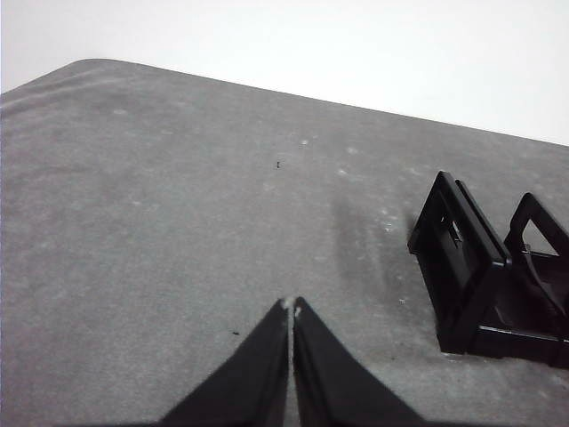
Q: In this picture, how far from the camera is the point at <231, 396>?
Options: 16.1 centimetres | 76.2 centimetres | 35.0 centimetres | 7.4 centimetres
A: 7.4 centimetres
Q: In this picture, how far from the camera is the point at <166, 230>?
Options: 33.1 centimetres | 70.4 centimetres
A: 33.1 centimetres
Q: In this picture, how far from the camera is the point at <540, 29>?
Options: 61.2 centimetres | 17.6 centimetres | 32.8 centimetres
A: 61.2 centimetres
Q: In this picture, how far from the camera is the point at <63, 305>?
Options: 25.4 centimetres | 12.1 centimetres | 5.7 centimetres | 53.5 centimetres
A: 25.4 centimetres
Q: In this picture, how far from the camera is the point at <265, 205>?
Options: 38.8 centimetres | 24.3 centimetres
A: 38.8 centimetres
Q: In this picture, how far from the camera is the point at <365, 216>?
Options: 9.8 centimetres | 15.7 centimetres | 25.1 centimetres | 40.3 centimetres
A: 40.3 centimetres
